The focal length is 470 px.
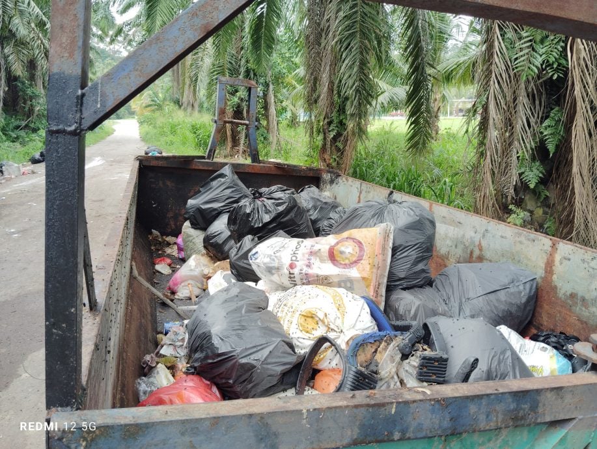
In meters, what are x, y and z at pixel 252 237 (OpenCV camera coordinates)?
(-0.30, 0.09, 3.08)

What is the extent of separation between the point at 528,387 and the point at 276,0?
22.3ft

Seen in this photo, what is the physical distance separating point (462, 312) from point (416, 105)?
12.5 ft

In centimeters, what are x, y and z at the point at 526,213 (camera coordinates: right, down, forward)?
(206, -10, 425)

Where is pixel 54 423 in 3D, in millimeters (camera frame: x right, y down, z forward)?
(-489, 400, 944)

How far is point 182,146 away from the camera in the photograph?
16.0m

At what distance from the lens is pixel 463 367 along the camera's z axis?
1.45m

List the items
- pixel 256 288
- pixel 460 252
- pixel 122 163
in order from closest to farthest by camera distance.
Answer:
pixel 256 288
pixel 460 252
pixel 122 163

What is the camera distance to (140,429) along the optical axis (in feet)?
3.08

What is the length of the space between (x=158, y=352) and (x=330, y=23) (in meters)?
4.79

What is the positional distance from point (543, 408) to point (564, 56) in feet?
11.8

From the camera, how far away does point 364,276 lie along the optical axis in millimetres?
2318

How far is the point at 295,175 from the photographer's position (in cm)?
498

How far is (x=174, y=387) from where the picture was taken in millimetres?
1747

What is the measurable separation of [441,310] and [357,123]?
381 cm

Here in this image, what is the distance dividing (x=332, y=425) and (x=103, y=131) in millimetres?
30325

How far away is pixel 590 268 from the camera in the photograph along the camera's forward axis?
2.10 meters

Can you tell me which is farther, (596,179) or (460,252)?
(596,179)

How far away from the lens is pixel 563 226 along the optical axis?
3887mm

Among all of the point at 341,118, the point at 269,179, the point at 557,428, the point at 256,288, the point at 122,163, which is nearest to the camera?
the point at 557,428

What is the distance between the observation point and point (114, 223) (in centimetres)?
242

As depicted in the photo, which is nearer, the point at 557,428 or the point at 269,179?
the point at 557,428

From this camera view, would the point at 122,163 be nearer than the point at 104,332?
No
